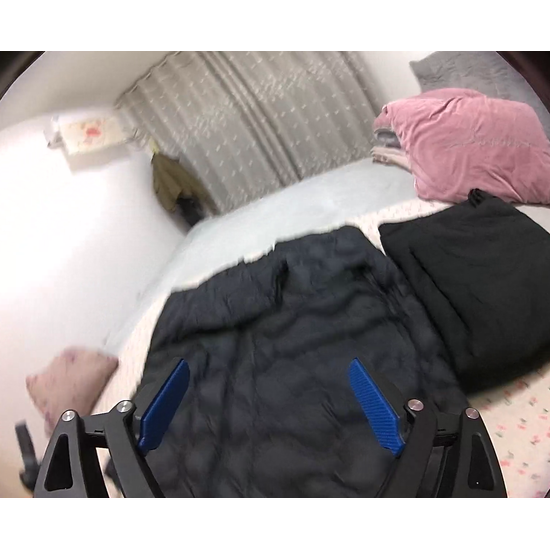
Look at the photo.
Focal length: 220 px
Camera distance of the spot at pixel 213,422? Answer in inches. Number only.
9.9
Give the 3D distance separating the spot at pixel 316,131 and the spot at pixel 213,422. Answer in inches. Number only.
96.0
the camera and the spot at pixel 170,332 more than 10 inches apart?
yes
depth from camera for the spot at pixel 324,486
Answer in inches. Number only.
5.2
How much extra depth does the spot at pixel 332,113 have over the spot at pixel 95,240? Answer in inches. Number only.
16.3
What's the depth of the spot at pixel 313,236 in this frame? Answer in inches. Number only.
20.0
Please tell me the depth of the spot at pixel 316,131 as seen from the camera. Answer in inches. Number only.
76.5
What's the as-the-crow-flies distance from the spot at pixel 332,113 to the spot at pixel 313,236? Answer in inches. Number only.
82.4
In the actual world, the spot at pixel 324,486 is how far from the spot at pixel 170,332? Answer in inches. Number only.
17.0
